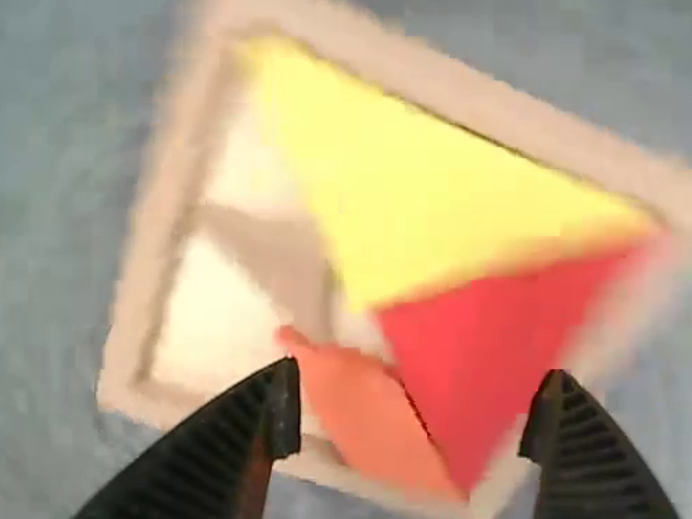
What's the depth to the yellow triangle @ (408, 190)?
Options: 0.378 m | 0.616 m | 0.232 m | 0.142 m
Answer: 0.142 m
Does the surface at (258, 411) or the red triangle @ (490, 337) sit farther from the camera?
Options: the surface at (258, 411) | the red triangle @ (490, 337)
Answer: the red triangle @ (490, 337)
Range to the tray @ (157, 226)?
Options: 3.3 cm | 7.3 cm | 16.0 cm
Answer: 16.0 cm
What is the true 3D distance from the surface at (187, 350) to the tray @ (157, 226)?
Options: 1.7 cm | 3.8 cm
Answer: 3.8 cm
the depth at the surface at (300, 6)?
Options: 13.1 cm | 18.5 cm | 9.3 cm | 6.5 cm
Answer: 13.1 cm
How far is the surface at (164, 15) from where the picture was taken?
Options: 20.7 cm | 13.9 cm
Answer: 13.9 cm
